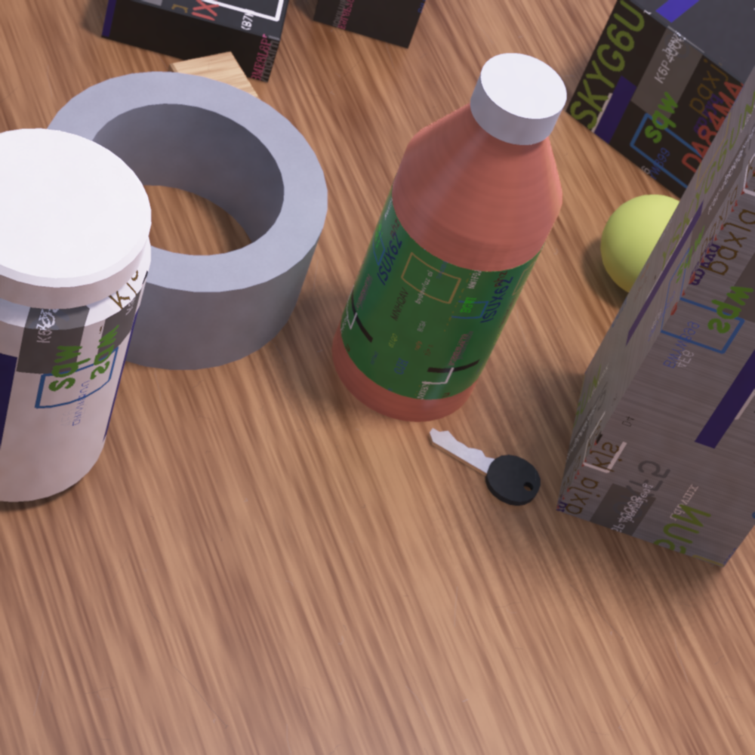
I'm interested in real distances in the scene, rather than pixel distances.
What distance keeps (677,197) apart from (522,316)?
0.368 feet

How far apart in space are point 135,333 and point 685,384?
0.204 m

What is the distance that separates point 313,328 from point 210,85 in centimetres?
10.4

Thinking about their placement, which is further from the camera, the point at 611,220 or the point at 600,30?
the point at 600,30

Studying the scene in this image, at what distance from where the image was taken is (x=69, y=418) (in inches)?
26.87

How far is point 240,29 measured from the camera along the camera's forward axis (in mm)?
855

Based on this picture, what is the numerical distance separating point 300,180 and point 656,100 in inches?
7.17

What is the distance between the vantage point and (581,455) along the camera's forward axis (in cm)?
76.2

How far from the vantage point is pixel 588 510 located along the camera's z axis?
0.774 m

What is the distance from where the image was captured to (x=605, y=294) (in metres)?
0.853

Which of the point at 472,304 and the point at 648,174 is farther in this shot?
the point at 648,174

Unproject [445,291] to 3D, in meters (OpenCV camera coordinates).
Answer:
(0.024, -0.031, 0.725)

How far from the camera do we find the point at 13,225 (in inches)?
24.90

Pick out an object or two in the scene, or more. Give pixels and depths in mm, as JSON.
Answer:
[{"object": "bottle", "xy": [454, 246], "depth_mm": 707}]

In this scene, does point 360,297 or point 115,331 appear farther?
point 360,297

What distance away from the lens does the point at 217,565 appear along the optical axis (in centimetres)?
72.6

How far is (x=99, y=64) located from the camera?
0.859 meters

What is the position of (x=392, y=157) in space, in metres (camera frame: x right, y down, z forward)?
(0.006, -0.094, 0.869)
